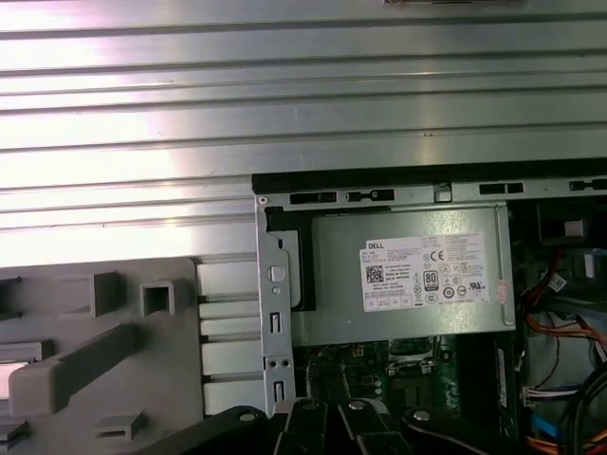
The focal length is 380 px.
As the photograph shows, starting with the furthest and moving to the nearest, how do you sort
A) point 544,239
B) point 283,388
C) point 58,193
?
point 58,193 → point 544,239 → point 283,388

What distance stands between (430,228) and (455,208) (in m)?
0.020

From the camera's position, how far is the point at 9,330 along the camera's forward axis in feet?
1.183

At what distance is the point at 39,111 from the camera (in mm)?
376

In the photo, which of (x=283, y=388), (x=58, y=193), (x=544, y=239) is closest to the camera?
(x=283, y=388)

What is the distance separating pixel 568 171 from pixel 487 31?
255 mm

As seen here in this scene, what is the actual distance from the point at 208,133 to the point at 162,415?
0.933 ft

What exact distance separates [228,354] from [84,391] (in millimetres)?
142

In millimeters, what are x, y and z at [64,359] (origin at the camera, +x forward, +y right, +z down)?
(250, -161, 86)

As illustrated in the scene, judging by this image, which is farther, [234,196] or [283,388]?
[234,196]

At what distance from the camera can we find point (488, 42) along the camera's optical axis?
1.305 ft

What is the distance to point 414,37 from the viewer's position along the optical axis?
39.4 centimetres

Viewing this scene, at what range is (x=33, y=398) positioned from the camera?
0.740 feet

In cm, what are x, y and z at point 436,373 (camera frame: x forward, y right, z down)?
(36.6, 13.0, 13.9)

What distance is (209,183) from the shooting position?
0.380 meters

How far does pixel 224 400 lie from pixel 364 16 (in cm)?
42.1

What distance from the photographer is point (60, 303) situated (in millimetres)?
363

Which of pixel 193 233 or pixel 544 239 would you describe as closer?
pixel 544 239

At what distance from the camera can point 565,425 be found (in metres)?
0.316

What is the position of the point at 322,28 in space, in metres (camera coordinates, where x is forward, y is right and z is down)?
(0.390, 0.020, -0.213)

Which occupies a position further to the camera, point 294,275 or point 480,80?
point 480,80

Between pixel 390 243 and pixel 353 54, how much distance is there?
25.4cm

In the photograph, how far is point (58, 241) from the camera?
372mm
